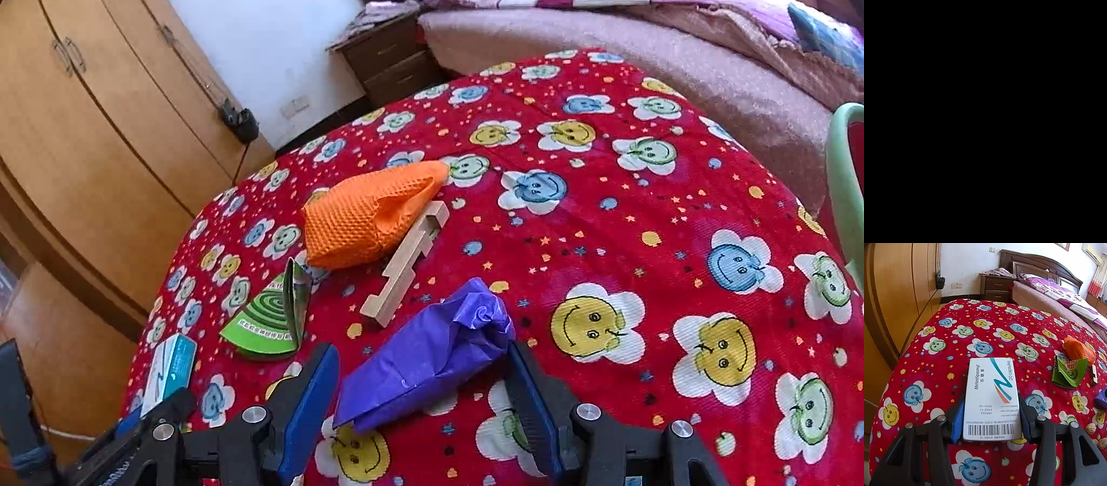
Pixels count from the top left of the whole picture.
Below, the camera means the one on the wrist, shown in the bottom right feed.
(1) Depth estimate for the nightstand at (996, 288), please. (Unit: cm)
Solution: 138.2 centimetres
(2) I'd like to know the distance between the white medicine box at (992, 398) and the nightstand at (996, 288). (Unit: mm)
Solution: 1693 millimetres
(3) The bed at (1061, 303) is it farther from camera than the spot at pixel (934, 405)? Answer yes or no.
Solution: Yes
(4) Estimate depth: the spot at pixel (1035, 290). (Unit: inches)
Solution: 43.3 inches
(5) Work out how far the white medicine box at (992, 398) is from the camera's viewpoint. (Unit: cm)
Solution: 9.9 centimetres
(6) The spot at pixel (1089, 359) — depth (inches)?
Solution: 5.7 inches
